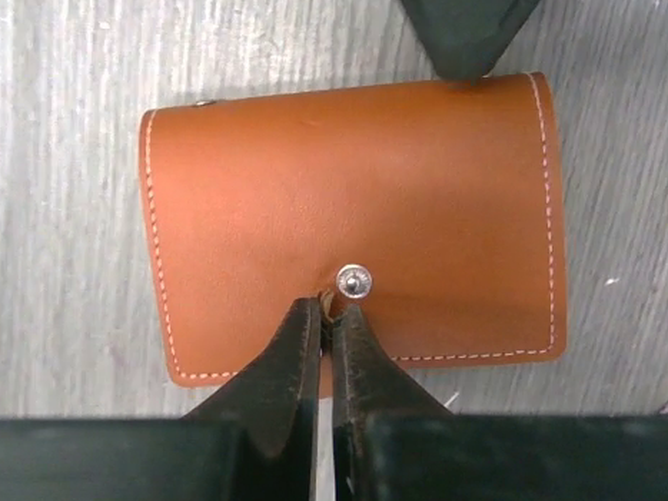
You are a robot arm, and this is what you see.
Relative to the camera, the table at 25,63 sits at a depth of 17.6 centimetres.
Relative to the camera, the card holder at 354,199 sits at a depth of 15.2 centimetres.
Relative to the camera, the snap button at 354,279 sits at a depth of 15.3 centimetres.
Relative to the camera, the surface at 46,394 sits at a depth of 20.5 centimetres.
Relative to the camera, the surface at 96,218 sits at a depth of 18.7 centimetres.
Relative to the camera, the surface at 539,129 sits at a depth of 14.6 centimetres.
